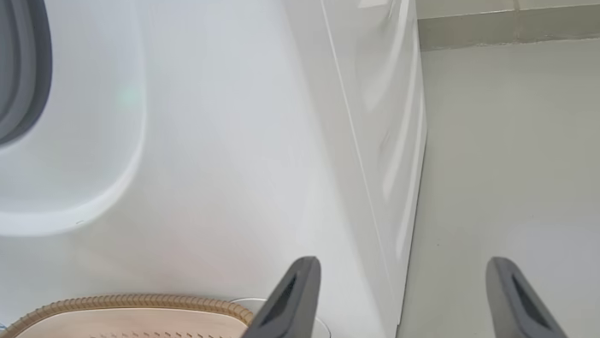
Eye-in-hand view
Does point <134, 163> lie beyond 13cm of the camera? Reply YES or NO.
YES
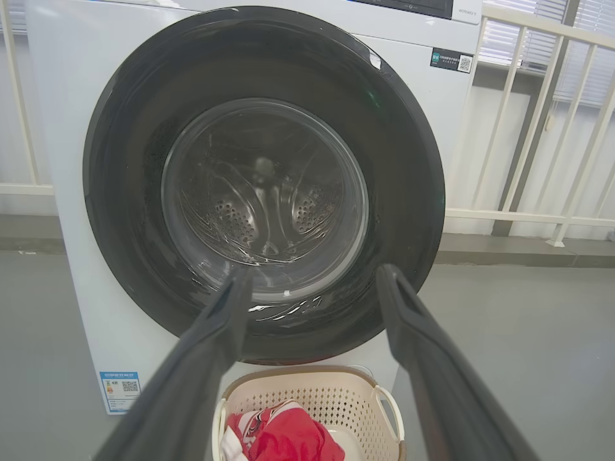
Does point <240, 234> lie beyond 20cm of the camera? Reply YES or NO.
YES
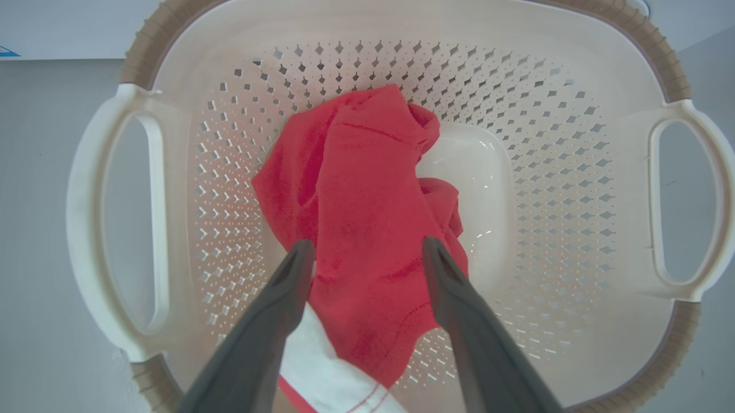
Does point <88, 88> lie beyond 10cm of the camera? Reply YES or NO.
YES
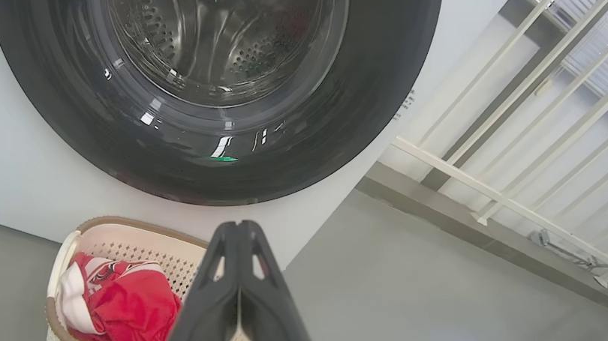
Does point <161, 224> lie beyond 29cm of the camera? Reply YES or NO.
YES
